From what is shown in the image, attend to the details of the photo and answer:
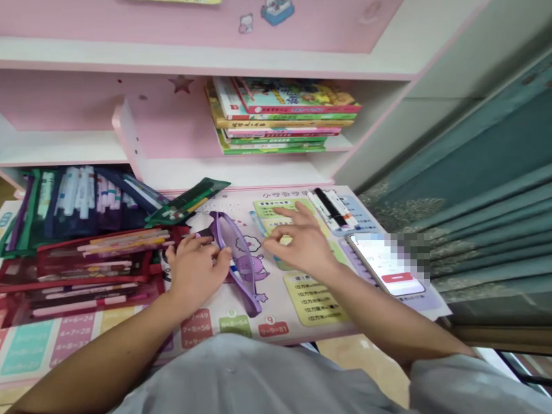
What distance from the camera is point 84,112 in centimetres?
34.6

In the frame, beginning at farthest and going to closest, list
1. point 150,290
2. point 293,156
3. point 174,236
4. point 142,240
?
point 293,156
point 174,236
point 142,240
point 150,290

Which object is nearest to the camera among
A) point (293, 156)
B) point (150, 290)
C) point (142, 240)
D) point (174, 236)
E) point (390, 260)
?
point (150, 290)

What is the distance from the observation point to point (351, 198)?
2.005 ft

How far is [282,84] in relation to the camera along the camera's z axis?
0.424 metres

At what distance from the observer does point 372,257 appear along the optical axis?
1.572 feet

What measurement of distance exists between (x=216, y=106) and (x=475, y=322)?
1702 millimetres

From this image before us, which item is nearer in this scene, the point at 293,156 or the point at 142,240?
the point at 142,240

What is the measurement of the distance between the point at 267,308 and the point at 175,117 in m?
0.558

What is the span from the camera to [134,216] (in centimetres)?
36.9

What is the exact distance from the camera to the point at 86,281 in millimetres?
244

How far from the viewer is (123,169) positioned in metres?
0.408

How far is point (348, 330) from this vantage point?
0.366 meters

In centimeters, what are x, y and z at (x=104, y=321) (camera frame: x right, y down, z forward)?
(-25.2, 22.9, 24.3)

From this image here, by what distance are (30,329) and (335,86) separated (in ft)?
2.386

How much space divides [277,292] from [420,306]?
0.847 ft

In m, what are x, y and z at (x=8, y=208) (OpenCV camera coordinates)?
(-0.539, -0.001, 0.306)

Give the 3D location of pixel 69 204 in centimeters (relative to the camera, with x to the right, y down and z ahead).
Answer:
(-35.2, -1.0, 28.7)

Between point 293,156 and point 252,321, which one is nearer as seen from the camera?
point 252,321

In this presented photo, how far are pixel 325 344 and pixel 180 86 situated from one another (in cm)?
123.7

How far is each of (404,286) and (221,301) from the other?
33.6 centimetres

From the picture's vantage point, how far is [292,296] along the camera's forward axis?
0.371 meters
